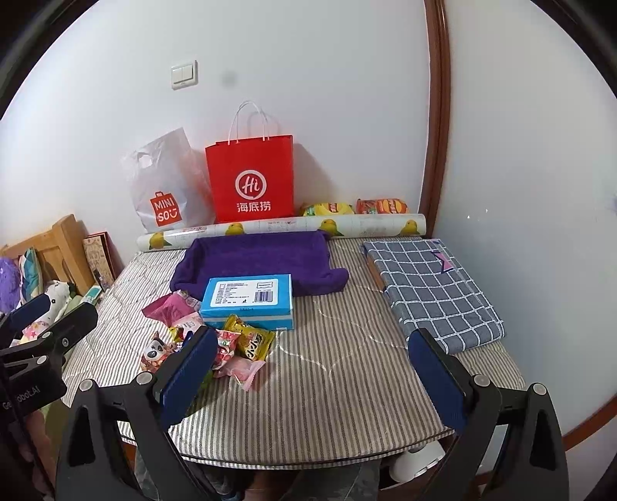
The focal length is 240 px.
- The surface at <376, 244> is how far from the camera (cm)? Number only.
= 56.4
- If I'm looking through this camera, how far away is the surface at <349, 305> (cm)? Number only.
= 44.7
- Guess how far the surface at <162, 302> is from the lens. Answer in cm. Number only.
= 36.8
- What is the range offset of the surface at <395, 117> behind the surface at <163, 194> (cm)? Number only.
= 8.8
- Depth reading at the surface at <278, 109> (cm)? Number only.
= 58.7
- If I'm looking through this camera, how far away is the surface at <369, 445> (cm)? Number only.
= 23.2
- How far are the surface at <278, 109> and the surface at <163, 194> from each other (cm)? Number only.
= 40.7
